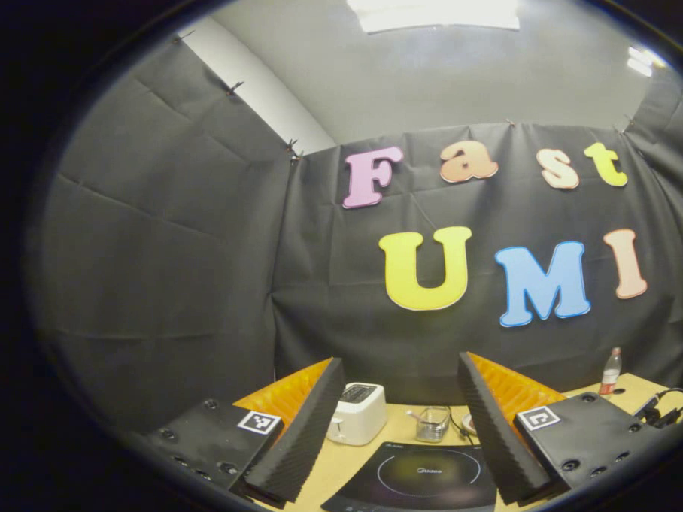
Now find how far the surface at (393, 128) is from the surface at (505, 150). (in millimetres) A rough figure will do. Format: JSON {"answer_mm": 1720}
Verify: the surface at (427, 233) has smaller depth from the camera than the surface at (259, 162). Format: JSON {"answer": true}
the depth at the surface at (393, 128)? (in millimetres) A rough figure will do. Format: JSON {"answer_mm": 2180}
In this picture, how far from the camera is the surface at (189, 248)? (in millimetres) A rough figure will do. Format: JSON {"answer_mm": 737}
From the camera, how far is the surface at (505, 150)? (in millimetres) A rough figure will do. Format: JSON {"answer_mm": 794}
Which is nearest the camera out of the surface at (435, 369) and the surface at (330, 158)? Format: JSON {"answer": "surface at (435, 369)"}
What distance separates the surface at (427, 233) from the surface at (259, 162)? (in millimetres) A rough figure will do. Format: JSON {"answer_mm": 909}
